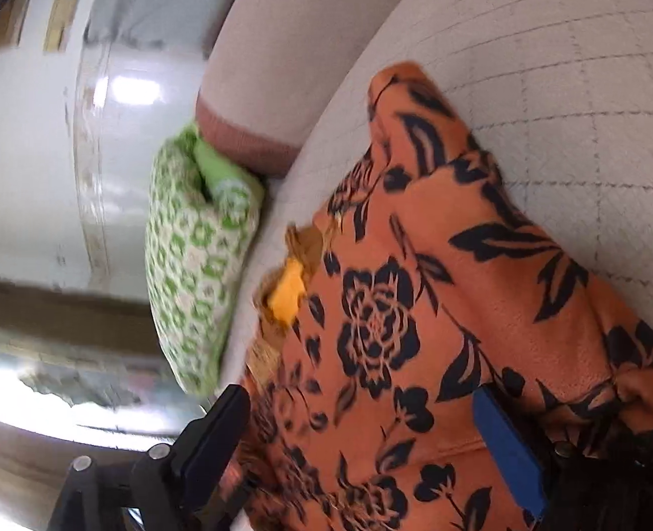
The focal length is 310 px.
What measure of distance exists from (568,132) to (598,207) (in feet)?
0.112

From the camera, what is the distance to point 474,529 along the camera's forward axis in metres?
0.074

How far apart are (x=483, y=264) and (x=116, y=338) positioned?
1.261m

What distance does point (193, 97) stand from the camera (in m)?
0.619

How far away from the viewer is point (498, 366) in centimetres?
8.5

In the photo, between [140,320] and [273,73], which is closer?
[273,73]

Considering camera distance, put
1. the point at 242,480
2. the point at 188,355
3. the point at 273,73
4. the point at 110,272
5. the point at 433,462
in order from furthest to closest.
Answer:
the point at 110,272
the point at 188,355
the point at 273,73
the point at 242,480
the point at 433,462

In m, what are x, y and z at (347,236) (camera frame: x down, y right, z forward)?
(-0.017, 0.012, 0.186)

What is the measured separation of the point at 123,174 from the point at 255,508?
0.892 meters

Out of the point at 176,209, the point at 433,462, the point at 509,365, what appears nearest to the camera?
the point at 509,365

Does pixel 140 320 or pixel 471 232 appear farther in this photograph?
pixel 140 320

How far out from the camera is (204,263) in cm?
44.8

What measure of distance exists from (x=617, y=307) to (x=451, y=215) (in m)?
0.062

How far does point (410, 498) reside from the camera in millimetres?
108

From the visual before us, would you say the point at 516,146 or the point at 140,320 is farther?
the point at 140,320

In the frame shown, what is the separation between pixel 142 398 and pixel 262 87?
1.051 metres

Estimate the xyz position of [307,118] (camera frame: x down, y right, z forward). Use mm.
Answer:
(-208, -31, 404)

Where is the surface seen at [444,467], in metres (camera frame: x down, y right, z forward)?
(0.081, 0.046, 0.099)

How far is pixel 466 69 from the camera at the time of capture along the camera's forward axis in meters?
0.138

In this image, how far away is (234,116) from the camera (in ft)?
1.358

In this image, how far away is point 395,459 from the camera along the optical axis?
11.8 centimetres

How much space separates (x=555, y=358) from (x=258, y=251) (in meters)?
0.444

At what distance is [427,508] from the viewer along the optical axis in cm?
9.8
